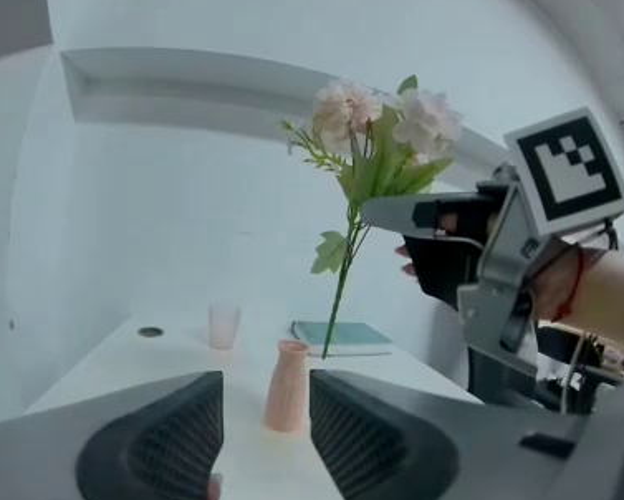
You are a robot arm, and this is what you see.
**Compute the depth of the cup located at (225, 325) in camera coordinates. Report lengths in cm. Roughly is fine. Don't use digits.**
Fifty-four centimetres.

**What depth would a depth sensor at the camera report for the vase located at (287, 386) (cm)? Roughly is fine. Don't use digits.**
Thirty-three centimetres.

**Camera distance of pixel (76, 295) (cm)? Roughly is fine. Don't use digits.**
Fifty-three centimetres.

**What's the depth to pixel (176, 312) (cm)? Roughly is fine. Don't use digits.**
Sixty-four centimetres.

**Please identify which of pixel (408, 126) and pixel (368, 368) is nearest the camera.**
Pixel (408, 126).

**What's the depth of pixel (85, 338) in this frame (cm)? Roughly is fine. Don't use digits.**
Fifty-four centimetres.

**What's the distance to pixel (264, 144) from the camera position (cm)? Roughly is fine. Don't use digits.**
Sixty-eight centimetres.

